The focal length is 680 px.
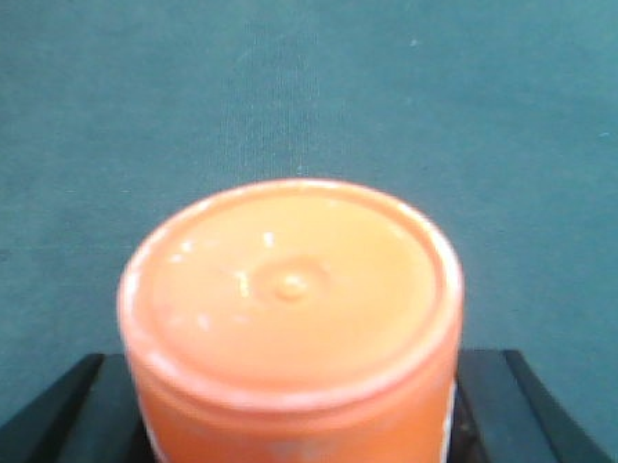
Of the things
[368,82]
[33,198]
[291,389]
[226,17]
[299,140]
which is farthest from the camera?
[226,17]

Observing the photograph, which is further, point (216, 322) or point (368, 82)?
point (368, 82)

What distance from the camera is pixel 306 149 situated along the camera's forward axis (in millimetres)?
509

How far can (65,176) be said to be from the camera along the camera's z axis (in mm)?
485

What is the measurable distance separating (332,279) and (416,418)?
0.020m

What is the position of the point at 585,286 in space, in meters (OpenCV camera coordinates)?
(0.176, 0.035, 0.443)

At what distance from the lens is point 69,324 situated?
412 millimetres

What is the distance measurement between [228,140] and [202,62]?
3.75 inches

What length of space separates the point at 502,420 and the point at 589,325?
14.36 inches

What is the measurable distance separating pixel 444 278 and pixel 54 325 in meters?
0.368

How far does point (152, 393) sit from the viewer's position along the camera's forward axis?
0.270 ft

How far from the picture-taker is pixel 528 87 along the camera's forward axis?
1.835 feet

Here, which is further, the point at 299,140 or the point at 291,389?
the point at 299,140

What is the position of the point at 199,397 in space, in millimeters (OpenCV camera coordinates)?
(-12, 19, 77)

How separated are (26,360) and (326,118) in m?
0.275

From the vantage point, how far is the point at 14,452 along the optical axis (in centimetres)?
8.2

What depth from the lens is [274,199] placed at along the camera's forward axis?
0.103 metres

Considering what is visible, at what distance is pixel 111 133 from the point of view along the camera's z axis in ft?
1.685

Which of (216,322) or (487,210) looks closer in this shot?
(216,322)

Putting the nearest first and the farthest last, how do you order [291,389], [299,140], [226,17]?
[291,389]
[299,140]
[226,17]

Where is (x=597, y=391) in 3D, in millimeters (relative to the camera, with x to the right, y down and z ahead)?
(164, 91, 400)

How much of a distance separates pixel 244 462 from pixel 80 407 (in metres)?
0.028

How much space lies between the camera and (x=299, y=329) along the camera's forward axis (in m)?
0.084
